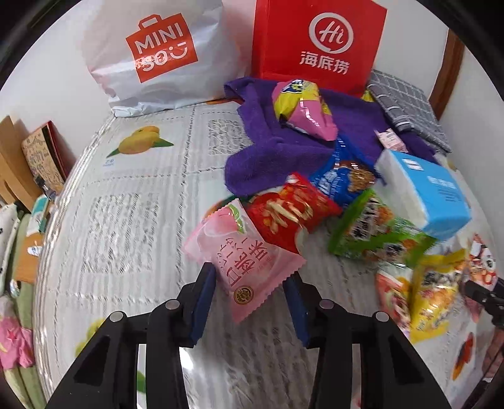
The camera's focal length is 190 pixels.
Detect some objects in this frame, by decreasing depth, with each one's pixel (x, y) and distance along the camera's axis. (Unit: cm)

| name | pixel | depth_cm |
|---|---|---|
| yellow snack packet | [367, 96] | 30.1 |
| purple towel | [277, 151] | 15.2 |
| blue snack packet | [342, 178] | 14.9 |
| red snack packet | [283, 218] | 13.5 |
| red snack packet | [393, 281] | 12.5 |
| green snack packet | [368, 230] | 12.5 |

